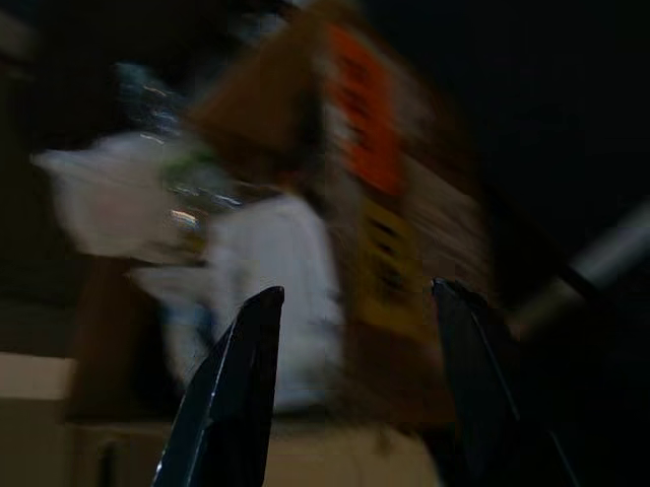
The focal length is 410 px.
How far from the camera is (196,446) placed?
0.204 ft

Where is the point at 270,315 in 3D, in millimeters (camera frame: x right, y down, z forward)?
(-13, 18, 96)

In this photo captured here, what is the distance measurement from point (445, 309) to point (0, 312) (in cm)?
100.8

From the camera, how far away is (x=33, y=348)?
2.859 ft

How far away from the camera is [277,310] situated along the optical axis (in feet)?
0.337

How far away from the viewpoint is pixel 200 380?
0.075 m

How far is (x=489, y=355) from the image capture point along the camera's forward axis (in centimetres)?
7.8

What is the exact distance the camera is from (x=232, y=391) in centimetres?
7.0

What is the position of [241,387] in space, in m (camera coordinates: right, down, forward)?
(-0.014, 0.026, 0.071)

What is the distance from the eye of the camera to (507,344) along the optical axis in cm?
8.0

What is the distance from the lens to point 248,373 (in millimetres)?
73

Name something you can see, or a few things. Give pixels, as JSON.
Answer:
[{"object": "box", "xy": [375, 204]}]
